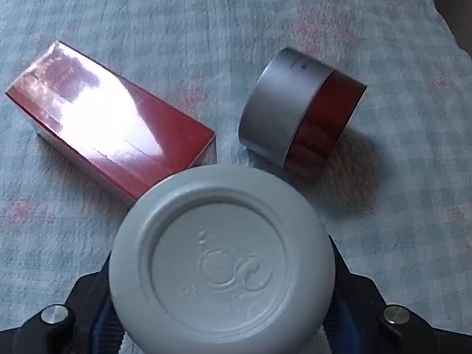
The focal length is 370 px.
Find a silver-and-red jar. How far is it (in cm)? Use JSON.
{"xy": [303, 119], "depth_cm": 14.5}
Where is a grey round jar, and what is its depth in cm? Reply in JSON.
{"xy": [219, 271], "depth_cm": 8.4}
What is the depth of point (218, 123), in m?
0.189
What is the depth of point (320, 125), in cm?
14.6
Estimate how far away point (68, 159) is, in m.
0.172
